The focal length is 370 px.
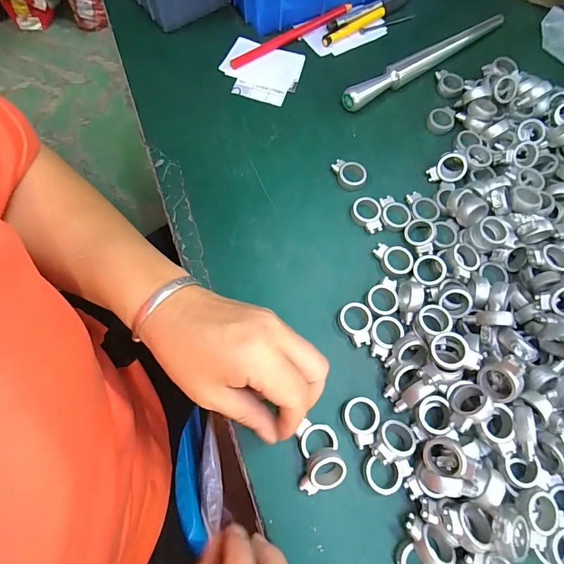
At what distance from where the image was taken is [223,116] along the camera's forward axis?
0.365m

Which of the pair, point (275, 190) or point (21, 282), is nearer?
point (21, 282)

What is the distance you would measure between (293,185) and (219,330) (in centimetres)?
17.9

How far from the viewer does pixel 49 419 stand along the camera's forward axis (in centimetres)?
18.1

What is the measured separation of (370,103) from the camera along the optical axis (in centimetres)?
37.4

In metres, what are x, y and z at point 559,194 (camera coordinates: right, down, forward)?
(0.250, -0.079, 0.329)

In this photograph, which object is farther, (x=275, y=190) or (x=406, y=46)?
(x=406, y=46)

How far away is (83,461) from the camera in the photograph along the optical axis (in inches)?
7.92

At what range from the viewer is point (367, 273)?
31.7 cm

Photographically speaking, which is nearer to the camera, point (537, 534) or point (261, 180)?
point (537, 534)

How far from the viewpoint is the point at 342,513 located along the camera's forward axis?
257mm

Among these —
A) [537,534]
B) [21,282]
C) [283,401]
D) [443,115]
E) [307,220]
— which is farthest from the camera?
[443,115]

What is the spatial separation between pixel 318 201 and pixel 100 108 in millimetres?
1308

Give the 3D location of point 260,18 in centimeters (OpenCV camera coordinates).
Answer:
(-2.4, -29.6, 40.4)

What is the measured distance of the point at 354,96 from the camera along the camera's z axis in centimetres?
35.5

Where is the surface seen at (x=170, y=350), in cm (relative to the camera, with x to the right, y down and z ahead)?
(-6.4, 4.0, 21.5)

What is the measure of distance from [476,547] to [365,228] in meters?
0.235

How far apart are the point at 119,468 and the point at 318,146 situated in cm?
31.4

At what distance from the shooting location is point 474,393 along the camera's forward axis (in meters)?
0.266

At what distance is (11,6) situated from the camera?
4.600ft

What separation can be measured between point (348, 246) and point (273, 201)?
7.9cm

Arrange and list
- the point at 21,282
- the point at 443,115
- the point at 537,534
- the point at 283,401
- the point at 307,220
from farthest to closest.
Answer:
1. the point at 443,115
2. the point at 307,220
3. the point at 537,534
4. the point at 283,401
5. the point at 21,282

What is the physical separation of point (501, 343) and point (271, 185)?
0.226m
